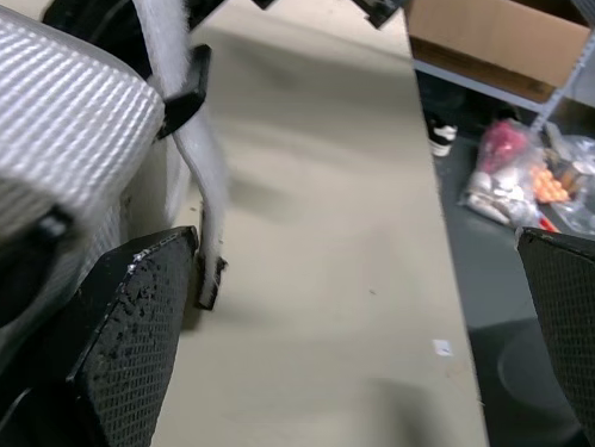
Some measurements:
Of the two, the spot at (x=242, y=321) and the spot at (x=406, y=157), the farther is the spot at (x=406, y=157).
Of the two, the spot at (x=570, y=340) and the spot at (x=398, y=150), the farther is the spot at (x=398, y=150).
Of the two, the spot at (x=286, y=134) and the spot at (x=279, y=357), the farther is the spot at (x=286, y=134).
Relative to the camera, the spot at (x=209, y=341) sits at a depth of 11.8 centimetres.
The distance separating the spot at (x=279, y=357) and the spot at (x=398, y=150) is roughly 11.5 centimetres.
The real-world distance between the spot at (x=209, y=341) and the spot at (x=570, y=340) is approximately 7.9 centimetres.
